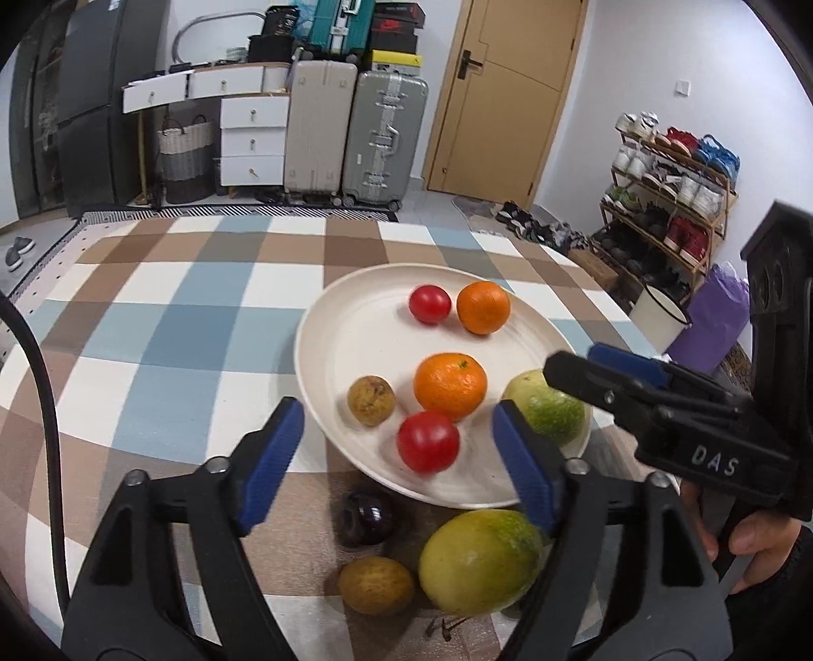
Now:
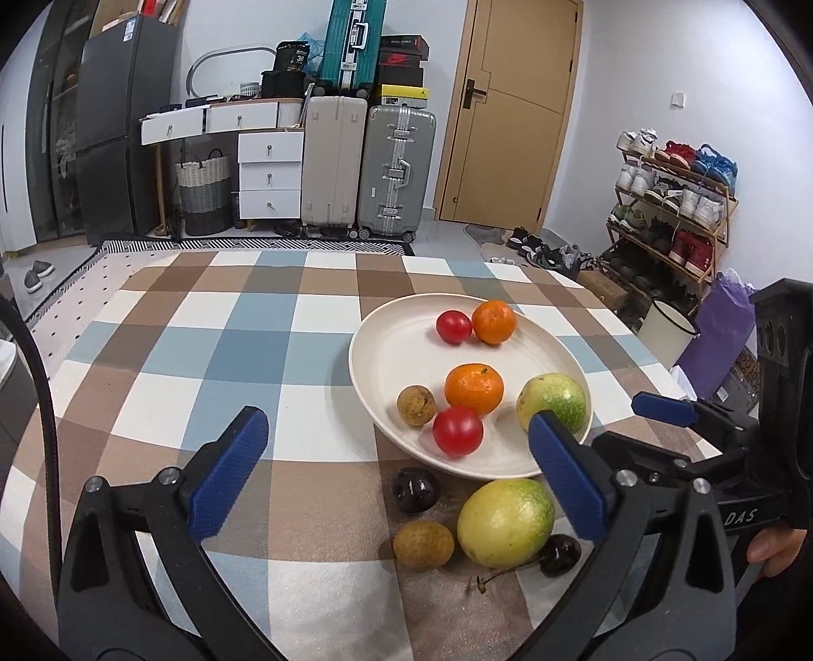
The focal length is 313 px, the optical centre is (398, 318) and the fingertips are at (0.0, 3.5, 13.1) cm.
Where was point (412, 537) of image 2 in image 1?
[363, 576]
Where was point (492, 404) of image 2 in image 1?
[470, 407]
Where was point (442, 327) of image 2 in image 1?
[415, 304]
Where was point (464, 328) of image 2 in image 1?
[442, 306]
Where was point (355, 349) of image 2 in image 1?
[306, 328]
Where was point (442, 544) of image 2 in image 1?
[400, 588]
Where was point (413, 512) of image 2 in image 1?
[366, 544]
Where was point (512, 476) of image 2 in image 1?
[492, 505]
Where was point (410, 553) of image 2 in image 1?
[360, 597]
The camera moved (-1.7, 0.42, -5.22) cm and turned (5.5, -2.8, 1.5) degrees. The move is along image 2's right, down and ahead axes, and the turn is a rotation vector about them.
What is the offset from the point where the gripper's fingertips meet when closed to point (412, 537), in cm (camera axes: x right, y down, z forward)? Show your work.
In image 1: (363, 576)
Lens distortion: too large to triangulate
Depth ≈ 14.2 cm
Right of the camera ≈ 0.8 cm
Down from the camera ≈ 12.1 cm
From the fingertips = (right, down, depth) - fingertips = (0.8, 12.1, 14.2) - (0.0, 3.5, 13.1) = (0.8, 8.6, 1.1) cm
If I closed now, would that point be between the fingertips? no
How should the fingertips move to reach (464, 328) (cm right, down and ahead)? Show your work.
In image 1: (442, 306)
Lens distortion: small
With the camera's turn undone = (442, 306) rotated by (-5.5, 2.8, -1.5) degrees = (458, 335)
Shift in y = 335 - 328 = 7 px, too small to triangulate
Depth ≈ 32.1 cm
Right of the camera = (x - centre x) · depth / focal length = (464 - 398) · 32.1 / 313 = 6.8 cm
Down from the camera = (y - centre y) · depth / focal length = (328 - 318) · 32.1 / 313 = 1.0 cm
From the fingertips = (right, down, depth) - fingertips = (6.8, 1.0, 32.1) - (0.0, 3.5, 13.1) = (6.8, -2.5, 19.0) cm
If I closed now, would that point be between the fingertips? no
